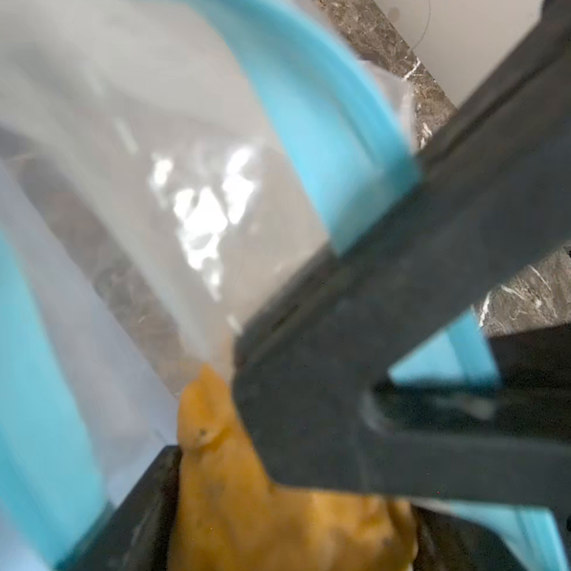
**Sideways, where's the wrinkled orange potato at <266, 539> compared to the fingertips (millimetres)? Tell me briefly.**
5 millimetres left, approximately.

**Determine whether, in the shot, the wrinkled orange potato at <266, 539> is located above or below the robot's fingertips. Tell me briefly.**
The wrinkled orange potato at <266, 539> appears below the robot's fingertips in the shot.

